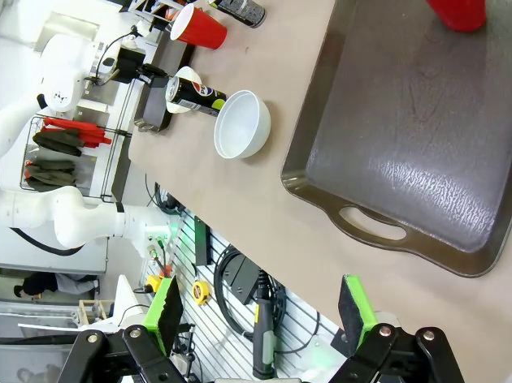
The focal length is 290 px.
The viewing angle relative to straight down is 49°.
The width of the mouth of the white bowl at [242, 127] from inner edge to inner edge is 10.8 cm.
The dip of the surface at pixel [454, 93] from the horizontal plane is 0°.
